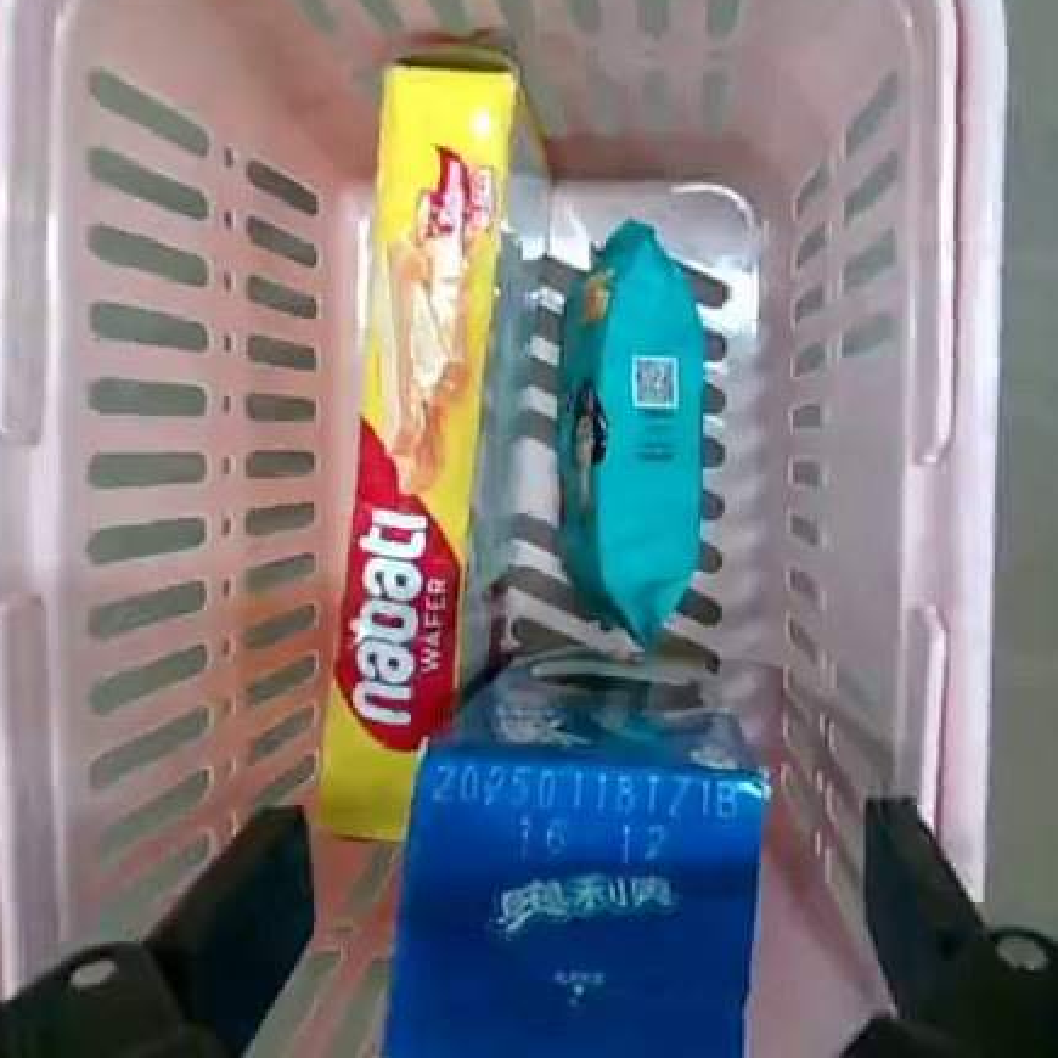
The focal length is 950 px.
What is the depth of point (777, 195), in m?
0.31
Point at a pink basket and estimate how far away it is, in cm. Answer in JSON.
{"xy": [767, 71], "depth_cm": 24.9}
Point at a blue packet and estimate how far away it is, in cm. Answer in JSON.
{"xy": [577, 913], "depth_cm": 15.3}
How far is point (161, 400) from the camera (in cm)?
22.5
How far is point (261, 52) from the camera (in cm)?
24.0
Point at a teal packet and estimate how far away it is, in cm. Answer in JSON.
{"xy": [631, 341], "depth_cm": 27.4}
